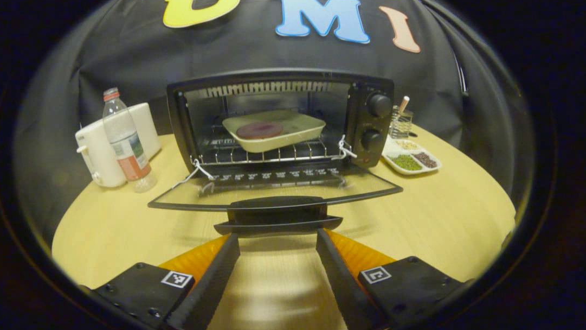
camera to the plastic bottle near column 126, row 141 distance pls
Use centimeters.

19.9

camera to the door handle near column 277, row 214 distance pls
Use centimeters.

13.9

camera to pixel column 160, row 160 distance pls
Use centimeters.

36.3

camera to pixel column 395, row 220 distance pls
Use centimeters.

20.8

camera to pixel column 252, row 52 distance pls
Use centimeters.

42.3

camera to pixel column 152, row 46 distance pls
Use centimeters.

30.1

